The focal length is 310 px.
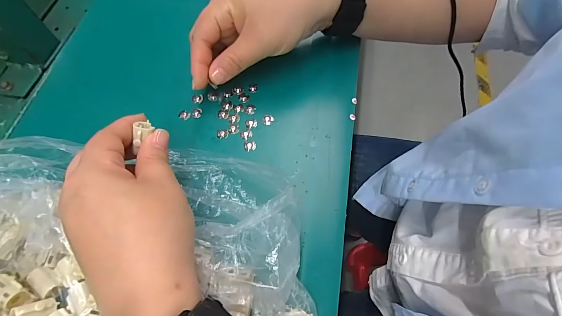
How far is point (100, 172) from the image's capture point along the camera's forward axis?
0.164 metres

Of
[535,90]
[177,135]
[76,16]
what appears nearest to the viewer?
[535,90]

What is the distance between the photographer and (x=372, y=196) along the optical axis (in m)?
0.462

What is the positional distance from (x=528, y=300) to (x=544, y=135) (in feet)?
0.286

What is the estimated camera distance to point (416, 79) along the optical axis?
1.463 feet

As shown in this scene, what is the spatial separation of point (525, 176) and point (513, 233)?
0.033 metres

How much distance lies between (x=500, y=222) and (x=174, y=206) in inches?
7.42

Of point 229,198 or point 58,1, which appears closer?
point 229,198

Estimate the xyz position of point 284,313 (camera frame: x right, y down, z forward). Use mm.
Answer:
(2, 100, 197)

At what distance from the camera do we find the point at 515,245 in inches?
6.50

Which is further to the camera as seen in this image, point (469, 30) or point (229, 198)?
point (469, 30)

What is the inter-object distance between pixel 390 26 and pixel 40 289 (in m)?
0.346

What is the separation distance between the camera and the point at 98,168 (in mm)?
165

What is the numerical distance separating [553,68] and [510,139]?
1.75 inches

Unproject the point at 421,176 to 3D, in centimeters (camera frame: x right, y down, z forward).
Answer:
(12.9, 1.7, 28.3)

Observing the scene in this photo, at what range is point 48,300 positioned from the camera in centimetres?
20.2

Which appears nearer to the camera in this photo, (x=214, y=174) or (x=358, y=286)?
(x=214, y=174)

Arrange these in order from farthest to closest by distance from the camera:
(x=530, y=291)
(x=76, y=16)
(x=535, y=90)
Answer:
(x=76, y=16)
(x=535, y=90)
(x=530, y=291)

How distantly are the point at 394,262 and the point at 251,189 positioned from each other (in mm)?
156

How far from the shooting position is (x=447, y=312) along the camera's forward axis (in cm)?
21.4

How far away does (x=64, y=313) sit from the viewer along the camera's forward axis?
200mm

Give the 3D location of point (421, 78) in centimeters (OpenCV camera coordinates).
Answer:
(20.2, -11.5, 44.3)

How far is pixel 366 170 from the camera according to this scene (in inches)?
19.34
